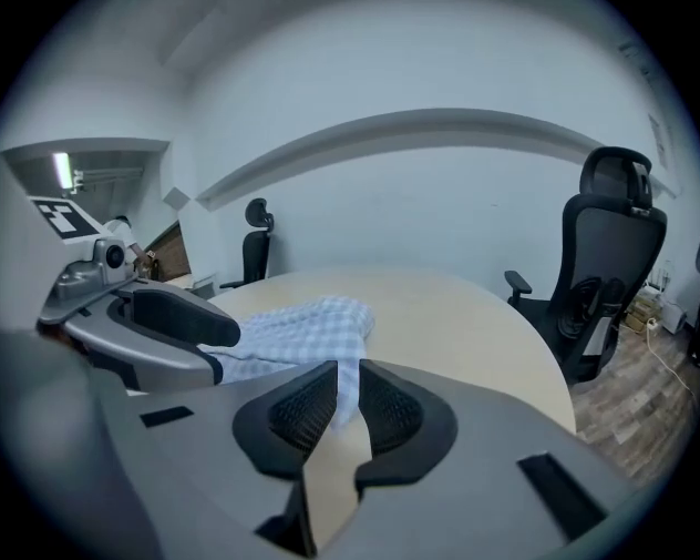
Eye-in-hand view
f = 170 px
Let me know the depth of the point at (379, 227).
96.2 centimetres.
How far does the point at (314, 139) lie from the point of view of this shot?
80.4 centimetres.
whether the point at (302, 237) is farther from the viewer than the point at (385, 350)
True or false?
True.
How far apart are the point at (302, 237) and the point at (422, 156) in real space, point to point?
89.9 centimetres.
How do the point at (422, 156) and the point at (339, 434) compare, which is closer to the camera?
The point at (339, 434).
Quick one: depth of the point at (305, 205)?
104.0 centimetres.
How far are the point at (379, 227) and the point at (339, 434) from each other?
96.7 centimetres.
